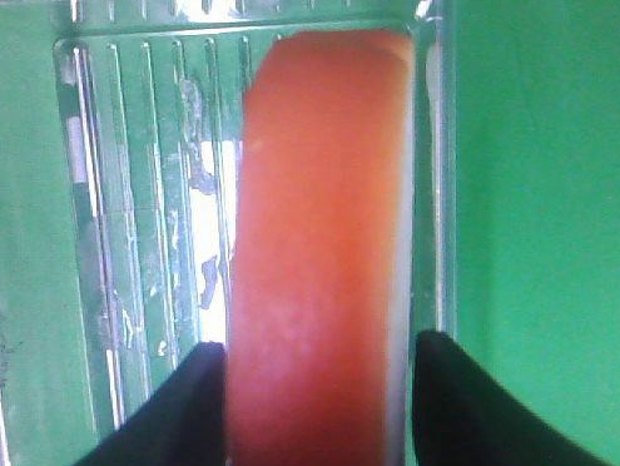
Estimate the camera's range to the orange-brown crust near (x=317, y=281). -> approximately 9.5 cm
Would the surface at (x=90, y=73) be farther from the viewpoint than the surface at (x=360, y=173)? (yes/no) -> yes
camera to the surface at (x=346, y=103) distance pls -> approximately 9.7 cm
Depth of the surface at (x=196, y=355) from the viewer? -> approximately 11.0 cm
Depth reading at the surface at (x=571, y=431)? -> approximately 21.3 cm
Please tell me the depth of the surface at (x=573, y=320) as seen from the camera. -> approximately 20.5 cm
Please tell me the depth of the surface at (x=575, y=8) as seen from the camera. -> approximately 18.4 cm
